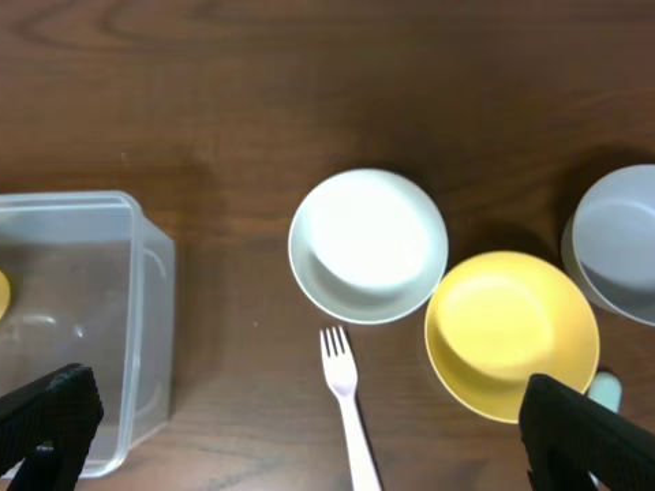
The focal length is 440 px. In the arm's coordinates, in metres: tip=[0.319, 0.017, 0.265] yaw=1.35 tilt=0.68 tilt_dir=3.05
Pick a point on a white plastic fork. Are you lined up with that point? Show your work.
White plastic fork: at (339, 362)
Where the gripper would land if lowered vertically: (340, 368)
Error right in the image ~ 0.000 m
Error up in the image ~ 0.005 m
Image right, in the arm's axes = (cos(yaw), sin(yaw)) = (cos(1.35), sin(1.35)) = (0.219, 0.976)
Image up, in the arm's axes = (-sin(yaw), cos(yaw)) = (-0.976, 0.219)
Move = error right * image right + error up * image up = 0.000 * (0.219, 0.976) + 0.005 * (-0.976, 0.219) = (-0.005, 0.001) m
Goal = tip + move = (0.319, 0.017) + (-0.005, 0.001) = (0.314, 0.018) m
Distance to move = sqrt((-0.005)**2 + 0.001**2) = 0.005 m
Lined up (within 0.02 m)? 0.005 < 0.02, so yes
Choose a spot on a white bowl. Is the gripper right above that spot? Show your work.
White bowl: at (369, 250)
Where the gripper would land if lowered vertically: (340, 368)
Error right in the image ~ 0.026 m
Error up in the image ~ 0.098 m
Image right, in the arm's axes = (cos(yaw), sin(yaw)) = (cos(1.35), sin(1.35)) = (0.219, 0.976)
Image up, in the arm's axes = (-sin(yaw), cos(yaw)) = (-0.976, 0.219)
Move = error right * image right + error up * image up = 0.026 * (0.219, 0.976) + 0.098 * (-0.976, 0.219) = (-0.090, 0.047) m
Goal = tip + move = (0.319, 0.017) + (-0.090, 0.047) = (0.229, 0.064) m
Distance to move = sqrt((-0.090)**2 + 0.047**2) = 0.102 m
Lined up (within 0.02 m)? 0.102 >= 0.02, so no
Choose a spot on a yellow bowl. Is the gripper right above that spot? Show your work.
Yellow bowl: at (512, 328)
Where the gripper would land if lowered vertically: (340, 368)
Error right in the image ~ 0.139 m
Error up in the image ~ 0.032 m
Image right, in the arm's axes = (cos(yaw), sin(yaw)) = (cos(1.35), sin(1.35)) = (0.219, 0.976)
Image up, in the arm's axes = (-sin(yaw), cos(yaw)) = (-0.976, 0.219)
Move = error right * image right + error up * image up = 0.139 * (0.219, 0.976) + 0.032 * (-0.976, 0.219) = (-0.001, 0.143) m
Goal = tip + move = (0.319, 0.017) + (-0.001, 0.143) = (0.318, 0.160) m
Distance to move = sqrt((-0.001)**2 + 0.143**2) = 0.143 m
Lined up (within 0.02 m)? 0.143 >= 0.02, so no
